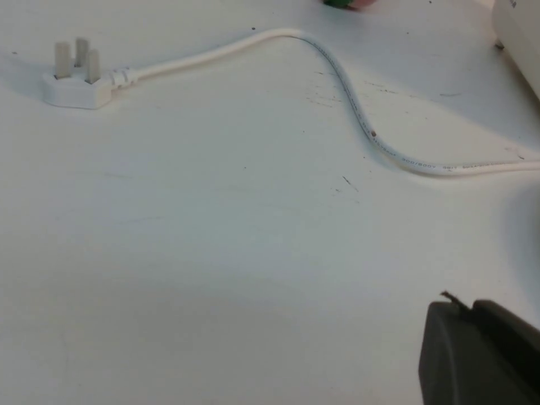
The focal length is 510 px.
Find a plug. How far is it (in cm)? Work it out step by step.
Pixel: (77, 88)
Opposite edges: (65, 106), (99, 57)
Size in pixels = √((99 - 65)² + (106 - 57)²) = 60 px
Actual size ≈ 3.5 cm
Distance = focal length × actual size / size in pixels = 510 × 3.5 / 60 = 29.8 cm
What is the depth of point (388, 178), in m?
0.320
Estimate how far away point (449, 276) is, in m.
0.273
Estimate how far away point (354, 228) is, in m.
0.280
